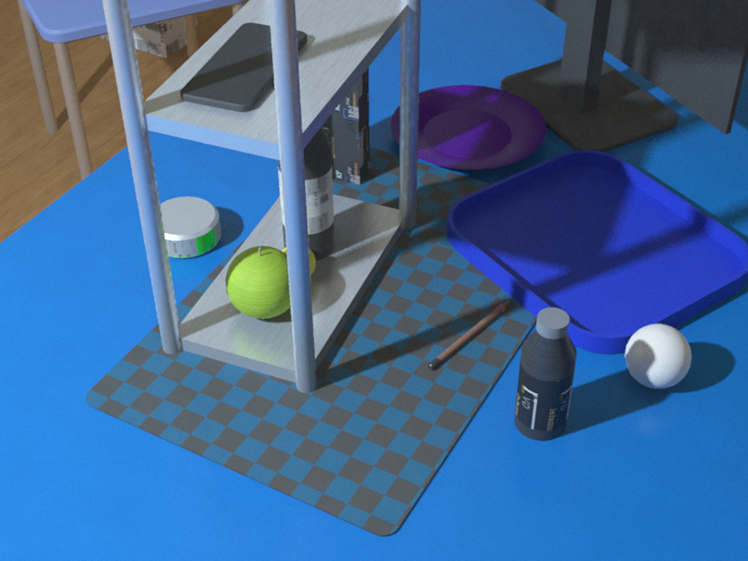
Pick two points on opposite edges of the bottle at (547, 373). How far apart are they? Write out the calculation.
Real size ≈ 5.1 cm
Edges: (519, 370), (573, 377)
Size in the image = √((573 - 519)² + (377 - 370)²) = 54 px
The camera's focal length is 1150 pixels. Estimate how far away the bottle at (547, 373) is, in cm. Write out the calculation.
Distance from the camera = focal length × real size / size in the image = 1150 × 5.1 / 54 = 108.6 cm
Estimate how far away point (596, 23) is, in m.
1.502
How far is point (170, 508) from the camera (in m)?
1.085
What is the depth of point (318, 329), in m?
1.244
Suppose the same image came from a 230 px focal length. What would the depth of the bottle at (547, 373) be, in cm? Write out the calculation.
Distance from the camera = focal length × real size / size in the image = 230 × 5.1 / 54 = 21.7 cm
